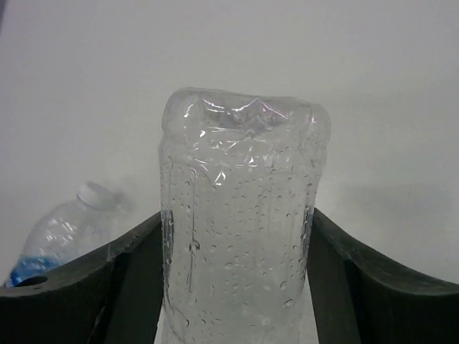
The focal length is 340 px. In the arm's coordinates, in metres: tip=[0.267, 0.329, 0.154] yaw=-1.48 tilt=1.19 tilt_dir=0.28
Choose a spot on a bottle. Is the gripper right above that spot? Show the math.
Bottle: at (74, 228)
Spot straight below the gripper: (238, 218)
Offset right in the image ≈ -0.224 m
Offset up in the image ≈ 0.017 m, ignoring height (the point only appears below the landing spot because of the viewpoint)
Image right, in the arm's axes = (cos(yaw), sin(yaw)) = (cos(-1.48), sin(-1.48)) = (0.091, -0.996)
Image up, in the arm's axes = (-sin(yaw), cos(yaw)) = (0.996, 0.091)
Move = offset right × image right + offset up × image up = -0.224 × (0.091, -0.996) + 0.017 × (0.996, 0.091) = (-0.003, 0.225) m
Goal = tip + move = (0.267, 0.329) + (-0.003, 0.225) = (0.264, 0.554) m
Distance to move = √((-0.003)² + 0.225²) = 0.225 m
Lined up (within 0.02 m)? 0.225 ≥ 0.02, so no
